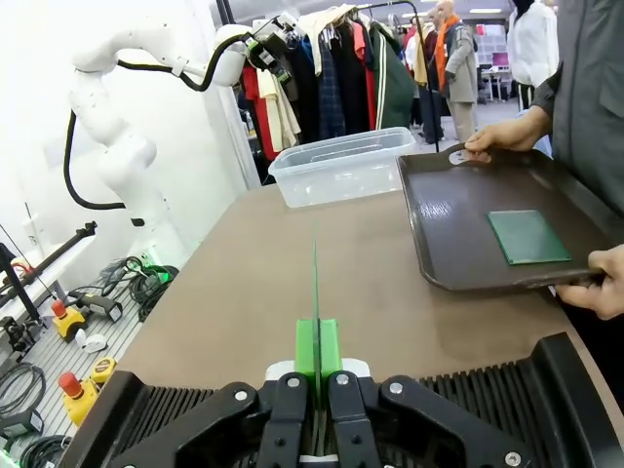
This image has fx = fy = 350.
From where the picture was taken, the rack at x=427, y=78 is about 3.01 meters away.
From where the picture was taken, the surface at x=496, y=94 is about 6.24 meters away.
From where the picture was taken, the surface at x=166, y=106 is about 1.80 meters away.
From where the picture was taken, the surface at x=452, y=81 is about 2.70 meters away.
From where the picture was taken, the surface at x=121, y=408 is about 0.31 meters away.
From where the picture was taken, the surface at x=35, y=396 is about 0.56 meters away.
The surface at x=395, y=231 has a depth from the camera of 0.60 meters.
